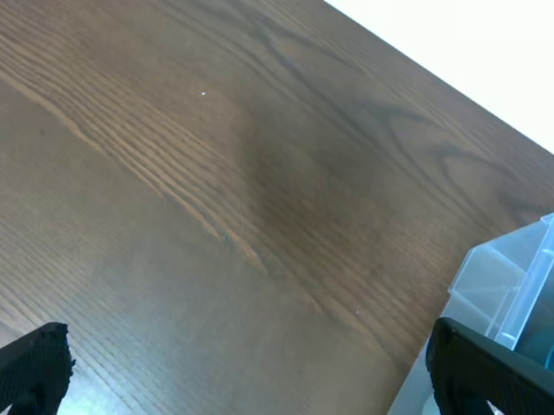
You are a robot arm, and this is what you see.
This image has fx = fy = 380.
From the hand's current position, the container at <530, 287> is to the right.
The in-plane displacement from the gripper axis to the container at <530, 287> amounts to 8.9 inches to the right and 4.4 inches down.
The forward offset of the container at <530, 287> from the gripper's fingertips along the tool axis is 6.4 inches.
